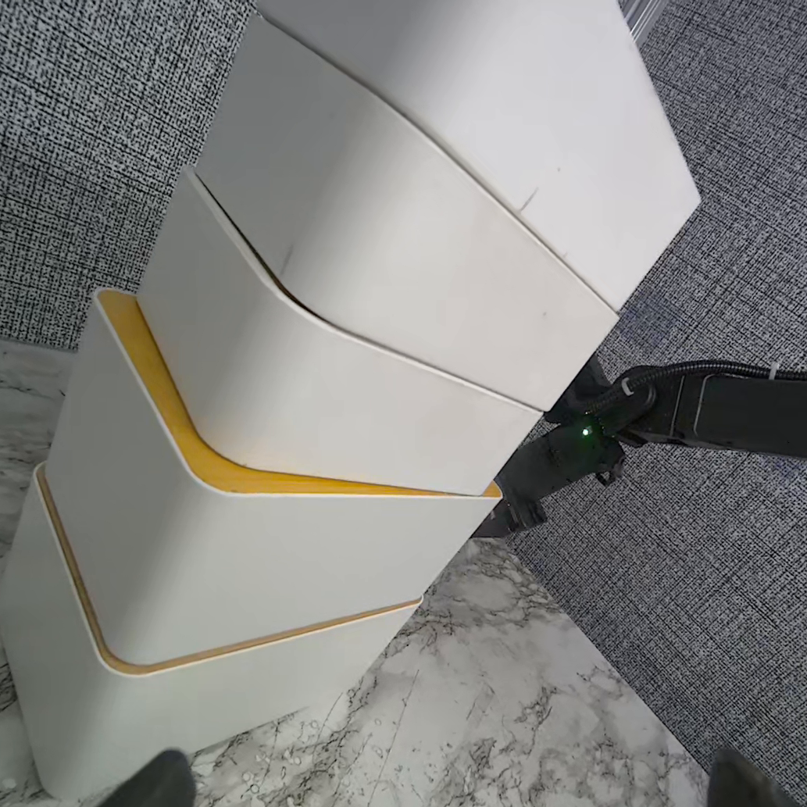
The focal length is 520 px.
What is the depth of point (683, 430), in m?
0.436
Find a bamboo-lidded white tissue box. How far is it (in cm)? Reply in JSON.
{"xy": [222, 555], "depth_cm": 19.5}
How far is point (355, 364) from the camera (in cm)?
18.5
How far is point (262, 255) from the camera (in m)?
0.178
